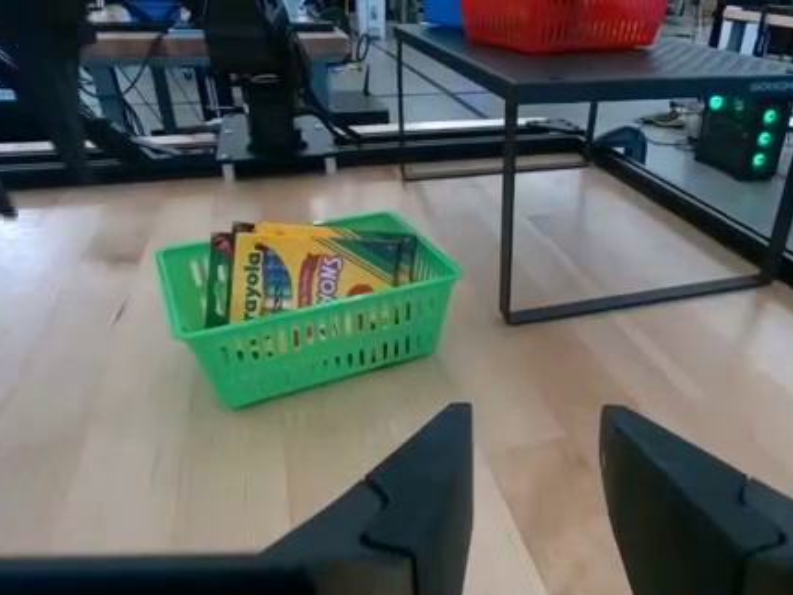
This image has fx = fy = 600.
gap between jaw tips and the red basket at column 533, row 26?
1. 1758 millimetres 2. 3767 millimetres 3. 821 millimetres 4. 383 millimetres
4. 383 millimetres
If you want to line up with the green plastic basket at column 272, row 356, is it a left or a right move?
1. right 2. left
2. left
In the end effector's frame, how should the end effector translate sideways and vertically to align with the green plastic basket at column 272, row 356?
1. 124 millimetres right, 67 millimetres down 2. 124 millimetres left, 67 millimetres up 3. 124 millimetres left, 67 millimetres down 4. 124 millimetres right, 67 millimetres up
3. 124 millimetres left, 67 millimetres down
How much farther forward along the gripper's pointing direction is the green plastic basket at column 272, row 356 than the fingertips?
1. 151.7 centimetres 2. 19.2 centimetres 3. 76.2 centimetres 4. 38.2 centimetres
2. 19.2 centimetres
